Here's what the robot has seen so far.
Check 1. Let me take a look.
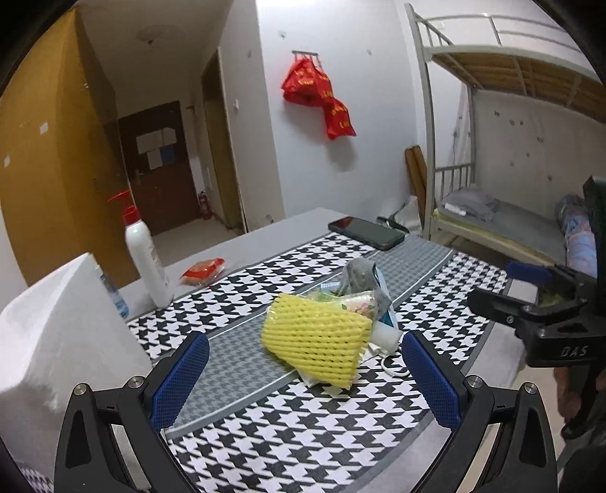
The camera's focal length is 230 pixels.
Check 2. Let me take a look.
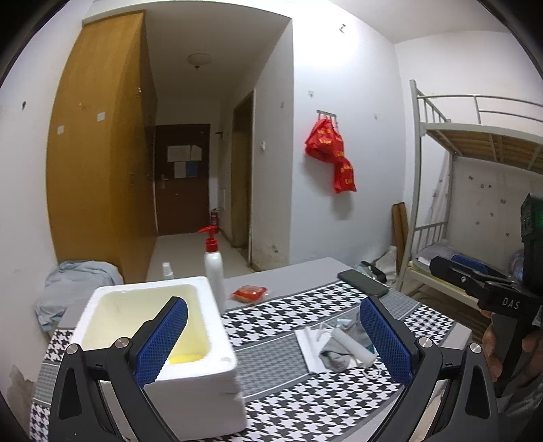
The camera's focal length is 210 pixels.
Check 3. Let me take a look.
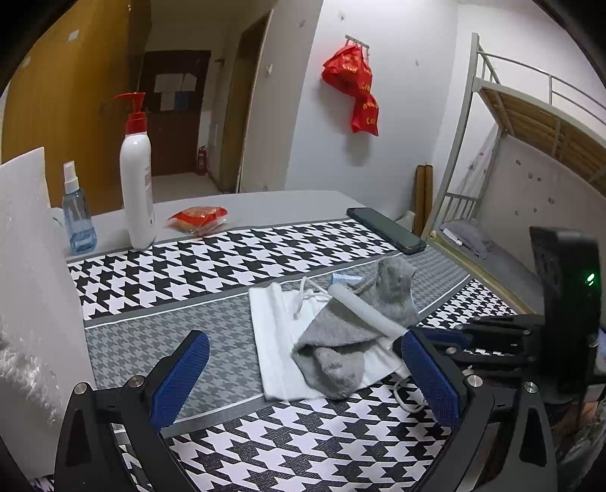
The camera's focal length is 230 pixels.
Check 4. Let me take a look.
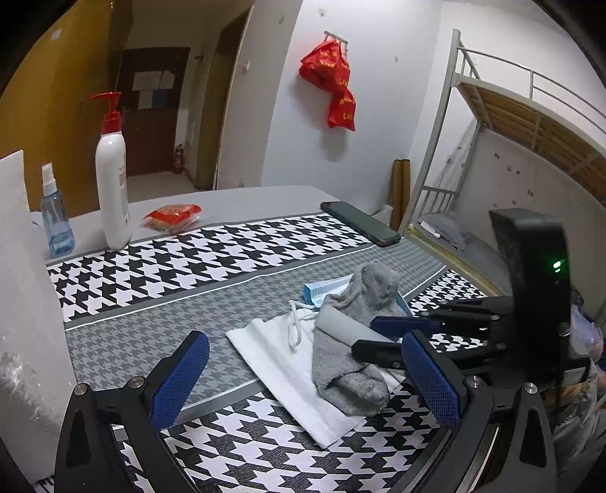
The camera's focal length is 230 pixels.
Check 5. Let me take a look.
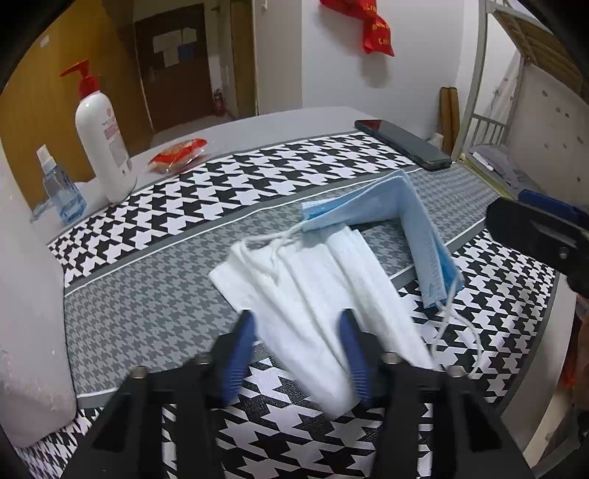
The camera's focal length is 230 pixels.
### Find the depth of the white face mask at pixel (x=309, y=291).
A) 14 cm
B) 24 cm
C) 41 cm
A

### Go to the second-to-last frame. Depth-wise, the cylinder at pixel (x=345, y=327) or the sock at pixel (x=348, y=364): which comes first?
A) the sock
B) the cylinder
A

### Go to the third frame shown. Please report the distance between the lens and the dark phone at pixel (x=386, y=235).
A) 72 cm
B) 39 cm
B

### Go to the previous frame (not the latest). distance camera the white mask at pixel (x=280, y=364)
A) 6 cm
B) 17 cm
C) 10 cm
B

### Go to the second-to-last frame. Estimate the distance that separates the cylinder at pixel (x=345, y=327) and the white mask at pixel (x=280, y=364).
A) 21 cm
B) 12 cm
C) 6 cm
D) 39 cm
C

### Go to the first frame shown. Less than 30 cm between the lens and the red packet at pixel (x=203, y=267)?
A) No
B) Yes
A

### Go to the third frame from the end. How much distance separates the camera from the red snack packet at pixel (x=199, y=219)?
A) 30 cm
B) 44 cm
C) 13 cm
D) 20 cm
A

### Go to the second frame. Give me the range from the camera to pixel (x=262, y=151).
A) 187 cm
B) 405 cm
A

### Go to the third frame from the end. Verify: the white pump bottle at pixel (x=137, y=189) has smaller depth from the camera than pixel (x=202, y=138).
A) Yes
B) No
A

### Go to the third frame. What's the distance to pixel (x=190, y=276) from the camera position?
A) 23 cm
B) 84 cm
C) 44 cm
A

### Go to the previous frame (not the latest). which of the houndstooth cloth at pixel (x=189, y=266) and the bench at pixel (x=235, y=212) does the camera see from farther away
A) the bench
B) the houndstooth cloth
A

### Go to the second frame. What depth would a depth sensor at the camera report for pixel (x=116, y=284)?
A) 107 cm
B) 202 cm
A

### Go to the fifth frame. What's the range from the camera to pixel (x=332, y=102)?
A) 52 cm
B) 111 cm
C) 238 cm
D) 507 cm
B

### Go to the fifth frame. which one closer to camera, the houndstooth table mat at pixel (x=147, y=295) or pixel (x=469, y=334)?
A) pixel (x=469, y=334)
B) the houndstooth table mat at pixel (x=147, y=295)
A

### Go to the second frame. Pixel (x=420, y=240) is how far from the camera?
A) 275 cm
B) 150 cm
B

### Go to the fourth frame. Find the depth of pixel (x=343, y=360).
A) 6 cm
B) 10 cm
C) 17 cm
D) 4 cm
C

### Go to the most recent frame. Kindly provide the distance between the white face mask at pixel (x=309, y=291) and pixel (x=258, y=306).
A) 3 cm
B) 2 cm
A

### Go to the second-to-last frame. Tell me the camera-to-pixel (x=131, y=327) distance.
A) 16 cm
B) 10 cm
A

